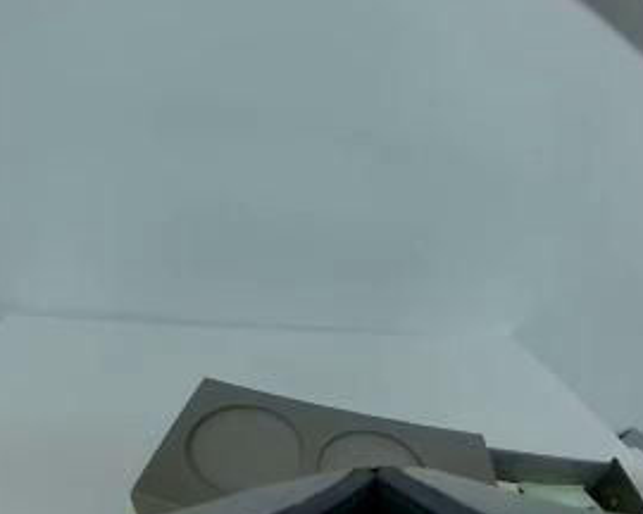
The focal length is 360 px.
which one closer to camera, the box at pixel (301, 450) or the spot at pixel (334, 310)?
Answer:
the box at pixel (301, 450)
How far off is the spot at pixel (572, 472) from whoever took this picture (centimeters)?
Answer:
Somewhere near 26.3 centimeters.
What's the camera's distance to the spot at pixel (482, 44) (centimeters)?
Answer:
I'd estimate 40.1 centimeters.
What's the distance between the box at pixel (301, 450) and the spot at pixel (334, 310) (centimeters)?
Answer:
Looks like 28.2 centimeters.
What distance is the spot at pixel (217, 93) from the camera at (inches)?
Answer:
Somewhere near 15.0 inches.
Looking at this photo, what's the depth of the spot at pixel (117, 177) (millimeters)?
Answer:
393 millimeters or so.
